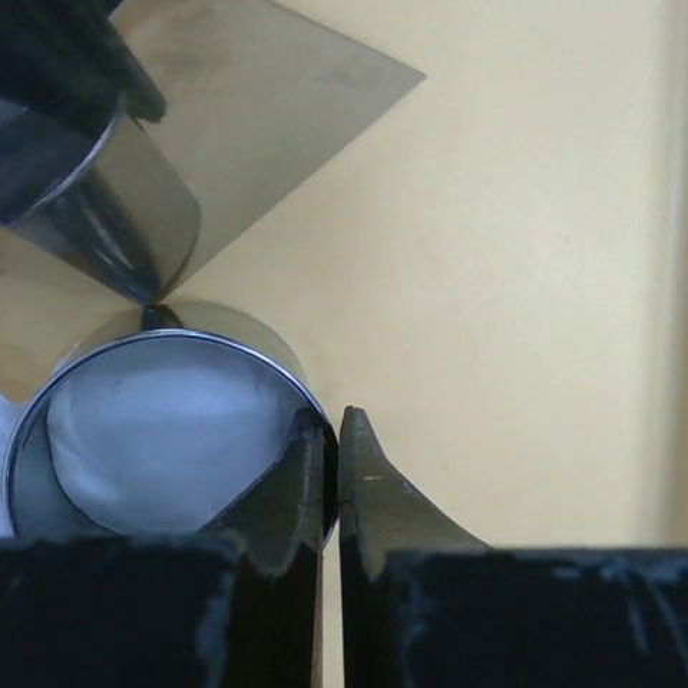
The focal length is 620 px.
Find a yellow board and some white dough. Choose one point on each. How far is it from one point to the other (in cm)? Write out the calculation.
Yellow board: at (486, 275), depth ≈ 15.6 cm
White dough: at (169, 416), depth ≈ 14.7 cm
Offset across the image ≈ 8.5 cm
Depth offset = 15.6 − 14.7 = 0.9 cm
Distance = √(offset across the image² + depth offset²) = √(8.5² + 0.9²) = 8.5 cm
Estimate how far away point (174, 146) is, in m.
0.14
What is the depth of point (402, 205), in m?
0.15
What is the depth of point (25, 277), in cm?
14.8
